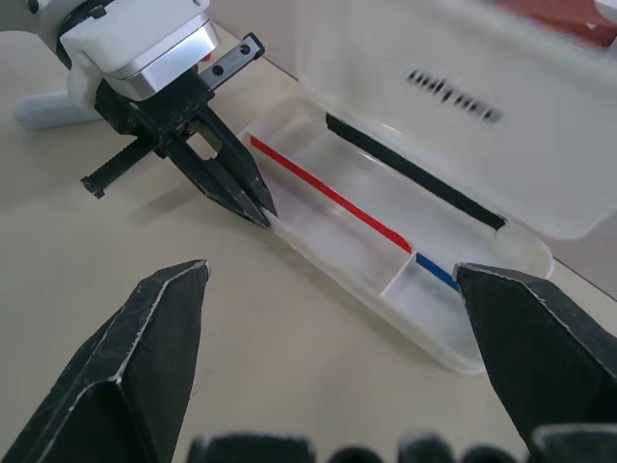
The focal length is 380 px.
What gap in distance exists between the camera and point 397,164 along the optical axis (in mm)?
258

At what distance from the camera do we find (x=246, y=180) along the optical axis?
0.729 ft

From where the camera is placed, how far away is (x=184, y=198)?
241mm

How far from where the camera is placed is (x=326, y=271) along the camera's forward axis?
0.22 m

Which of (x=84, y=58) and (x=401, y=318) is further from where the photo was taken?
(x=401, y=318)

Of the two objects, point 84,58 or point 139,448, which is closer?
point 139,448

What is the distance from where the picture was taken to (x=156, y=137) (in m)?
0.20

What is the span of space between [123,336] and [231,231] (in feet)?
0.55

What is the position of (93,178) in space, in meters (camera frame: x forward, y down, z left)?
(0.200, -0.028, 0.111)

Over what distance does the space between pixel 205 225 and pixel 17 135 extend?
0.530ft

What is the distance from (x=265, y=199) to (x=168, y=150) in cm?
6.0

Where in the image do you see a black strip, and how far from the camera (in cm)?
(415,174), 25.1 cm

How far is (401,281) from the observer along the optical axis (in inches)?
8.70

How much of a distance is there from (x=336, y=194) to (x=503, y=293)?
0.17 meters

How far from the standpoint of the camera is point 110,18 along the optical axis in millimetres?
139

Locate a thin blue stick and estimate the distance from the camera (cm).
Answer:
[439,273], 22.1 cm

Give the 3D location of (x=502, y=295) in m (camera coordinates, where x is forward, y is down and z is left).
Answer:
(0.080, 0.014, -0.042)

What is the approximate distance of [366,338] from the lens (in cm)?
20.0

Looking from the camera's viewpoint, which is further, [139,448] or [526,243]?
[526,243]

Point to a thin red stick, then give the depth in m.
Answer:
(328, 193), 0.252 m
